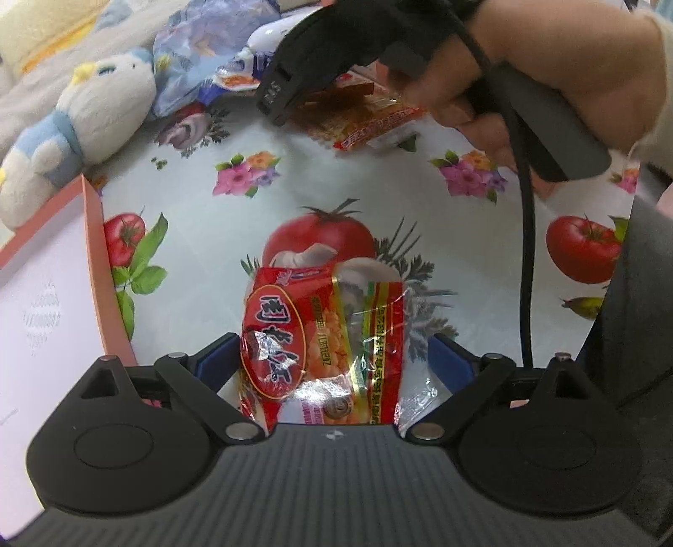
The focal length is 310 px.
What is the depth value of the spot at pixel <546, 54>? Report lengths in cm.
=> 7.8 centimeters
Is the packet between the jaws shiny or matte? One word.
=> Shiny
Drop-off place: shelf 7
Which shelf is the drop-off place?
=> Shelf 7
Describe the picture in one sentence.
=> A black gripper with two jaws is around a shiny red packet on a tablecloth printed with tomatoes and flowers, while a hand holds a black device with a cable above it and a plush toy lies at the upper left.
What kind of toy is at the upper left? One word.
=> Plush
